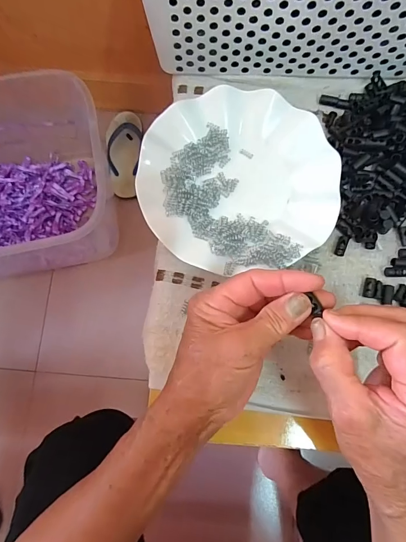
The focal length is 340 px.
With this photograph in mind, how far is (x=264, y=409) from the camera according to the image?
298 millimetres

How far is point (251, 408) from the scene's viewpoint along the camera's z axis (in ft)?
0.976

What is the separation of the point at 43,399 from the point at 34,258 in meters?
0.323

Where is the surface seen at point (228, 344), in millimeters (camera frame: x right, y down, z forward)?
(16, 47, 219)

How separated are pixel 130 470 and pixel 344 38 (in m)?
0.400

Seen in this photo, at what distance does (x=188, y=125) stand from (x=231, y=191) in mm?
78

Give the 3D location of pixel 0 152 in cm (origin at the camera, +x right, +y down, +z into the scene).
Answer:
(-53.8, -31.3, 90.0)

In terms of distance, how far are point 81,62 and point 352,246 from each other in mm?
795

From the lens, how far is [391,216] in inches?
12.32

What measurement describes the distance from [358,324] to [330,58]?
0.274m

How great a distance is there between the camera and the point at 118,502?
23.9 cm

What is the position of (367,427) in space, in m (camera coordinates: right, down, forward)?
(0.095, 0.091, 0.196)

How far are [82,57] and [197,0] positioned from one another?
2.110 ft

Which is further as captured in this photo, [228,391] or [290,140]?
[290,140]

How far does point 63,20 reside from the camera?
67.2cm

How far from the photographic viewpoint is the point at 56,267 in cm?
80.1

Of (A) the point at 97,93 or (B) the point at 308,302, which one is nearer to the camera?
(B) the point at 308,302

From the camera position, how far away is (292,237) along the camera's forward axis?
0.996ft

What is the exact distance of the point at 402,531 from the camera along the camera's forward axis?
21.3 centimetres

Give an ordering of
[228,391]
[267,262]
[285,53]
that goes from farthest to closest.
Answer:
[285,53] → [267,262] → [228,391]

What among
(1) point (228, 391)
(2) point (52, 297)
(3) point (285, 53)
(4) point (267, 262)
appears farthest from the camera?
(2) point (52, 297)

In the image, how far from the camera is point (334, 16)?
0.284 metres

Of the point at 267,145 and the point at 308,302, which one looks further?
the point at 267,145
